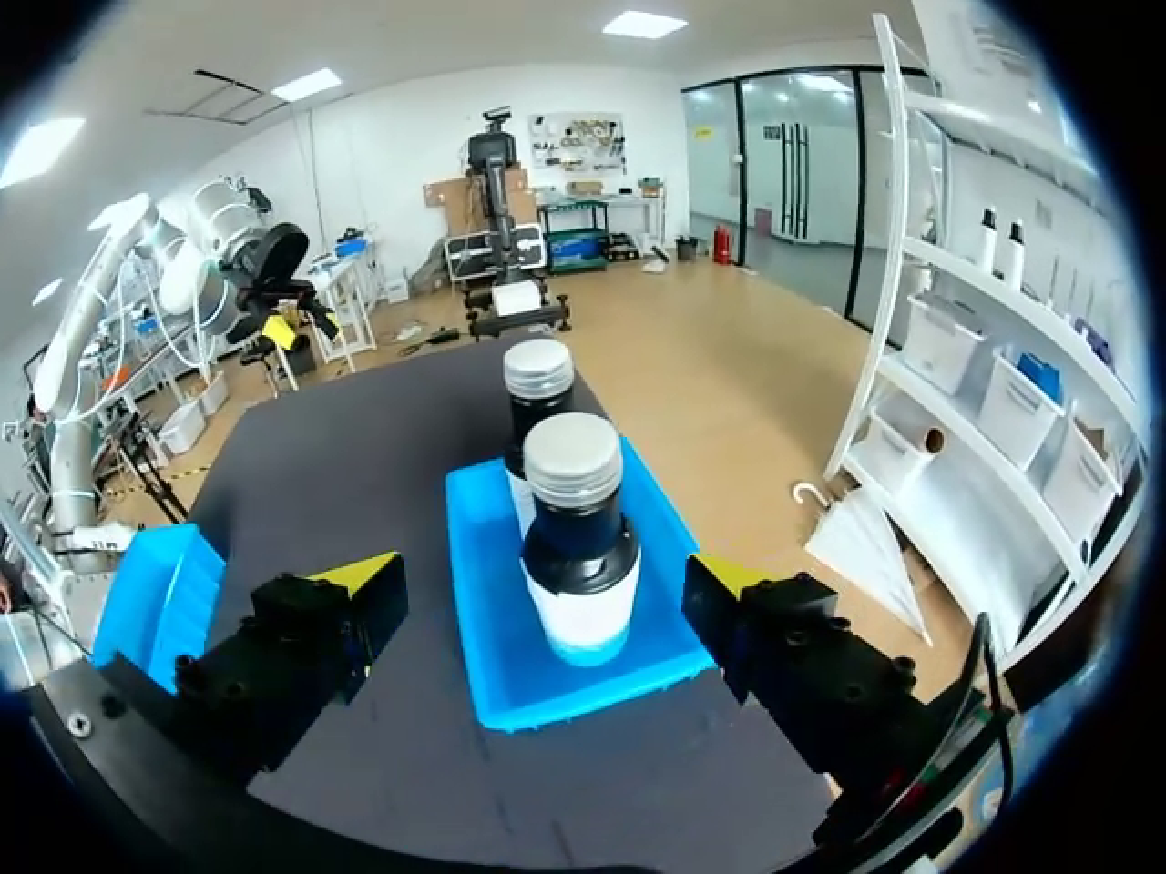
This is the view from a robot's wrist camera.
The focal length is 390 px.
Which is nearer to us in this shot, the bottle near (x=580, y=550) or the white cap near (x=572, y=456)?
white cap

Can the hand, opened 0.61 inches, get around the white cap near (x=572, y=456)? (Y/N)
N

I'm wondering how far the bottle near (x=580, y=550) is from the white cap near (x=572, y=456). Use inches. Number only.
2.0

